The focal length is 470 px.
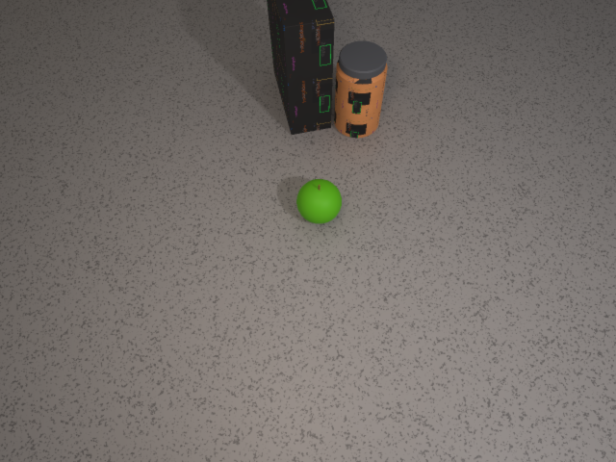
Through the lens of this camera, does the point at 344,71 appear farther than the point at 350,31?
No

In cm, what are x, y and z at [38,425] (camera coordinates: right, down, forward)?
(-33.1, 24.0, 57.7)

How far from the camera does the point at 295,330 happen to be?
0.632 meters

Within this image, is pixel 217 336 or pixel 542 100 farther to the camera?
pixel 542 100

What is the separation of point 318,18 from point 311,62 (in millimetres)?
65

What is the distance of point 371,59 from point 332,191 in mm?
204

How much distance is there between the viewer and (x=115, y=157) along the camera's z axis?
78.9 centimetres

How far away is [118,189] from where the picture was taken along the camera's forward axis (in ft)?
2.479

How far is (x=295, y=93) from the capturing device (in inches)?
28.66

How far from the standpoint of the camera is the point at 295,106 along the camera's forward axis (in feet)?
2.464

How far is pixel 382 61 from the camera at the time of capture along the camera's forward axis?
2.255ft

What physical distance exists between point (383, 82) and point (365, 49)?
0.055 meters

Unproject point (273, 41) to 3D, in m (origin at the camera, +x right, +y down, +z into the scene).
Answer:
(-0.057, -0.316, 0.782)

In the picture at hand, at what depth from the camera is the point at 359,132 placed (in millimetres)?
781

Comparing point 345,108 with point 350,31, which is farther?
point 350,31

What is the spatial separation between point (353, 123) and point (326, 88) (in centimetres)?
7.4

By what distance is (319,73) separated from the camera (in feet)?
2.311
